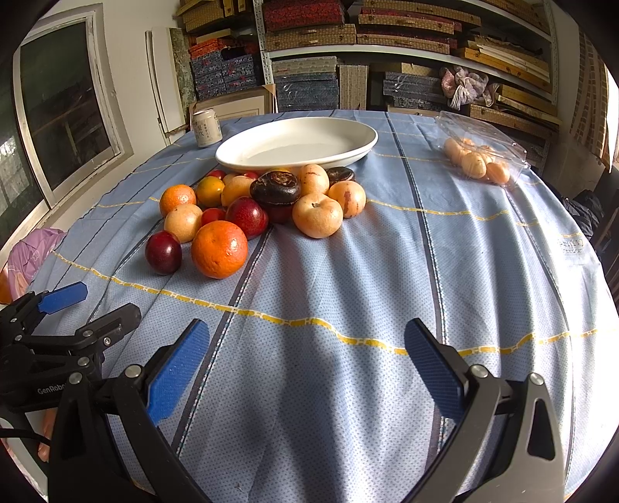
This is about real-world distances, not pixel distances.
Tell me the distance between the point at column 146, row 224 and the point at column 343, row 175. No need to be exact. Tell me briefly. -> Looks like 0.27 meters.
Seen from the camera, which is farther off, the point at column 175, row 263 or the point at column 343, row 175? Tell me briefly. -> the point at column 343, row 175
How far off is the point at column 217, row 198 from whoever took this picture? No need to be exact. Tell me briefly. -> Depth: 0.26 meters.
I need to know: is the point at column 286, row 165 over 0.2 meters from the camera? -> yep
